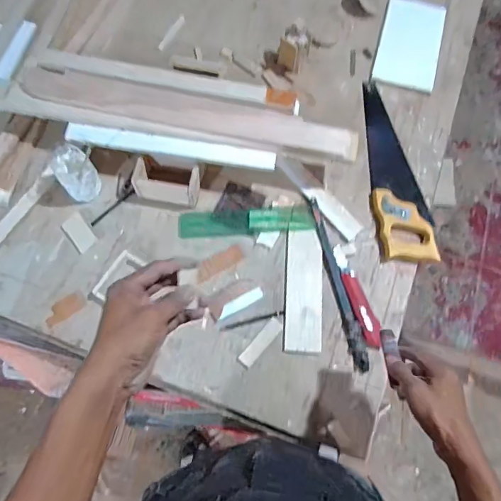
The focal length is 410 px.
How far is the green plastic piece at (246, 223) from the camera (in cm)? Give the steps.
Edges: (178, 226), (313, 218)
Actual size parallel to the image plane ≈ 24.6 cm
Apparent size = √((313 − 178)² + (226 − 218)²) = 135 px
Distance = focal length × actual size ÷ apparent size = 410 × 24.6 ÷ 135 = 74.7 cm
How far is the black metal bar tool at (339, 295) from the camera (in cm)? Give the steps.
Edges: (308, 200), (366, 373)
Actual size parallel to the image plane ≈ 31.6 cm
Apparent size = √((366 − 308)² + (373 − 200)²) = 182 px
Distance = focal length × actual size ÷ apparent size = 410 × 31.6 ÷ 182 = 71.2 cm
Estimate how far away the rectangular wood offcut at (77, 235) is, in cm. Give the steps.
Edges: (68, 217), (90, 247)
Actual size parallel to the image plane ≈ 6.6 cm
Apparent size = √((90 − 68)² + (247 − 217)²) = 37 px
Distance = focal length × actual size ÷ apparent size = 410 × 6.6 ÷ 37 = 73.1 cm
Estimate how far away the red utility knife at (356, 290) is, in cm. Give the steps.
Edges: (337, 244), (379, 348)
Actual size parallel to the image plane ≈ 19.3 cm
Apparent size = √((379 − 337)² + (348 − 244)²) = 112 px
Distance = focal length × actual size ÷ apparent size = 410 × 19.3 ÷ 112 = 70.7 cm
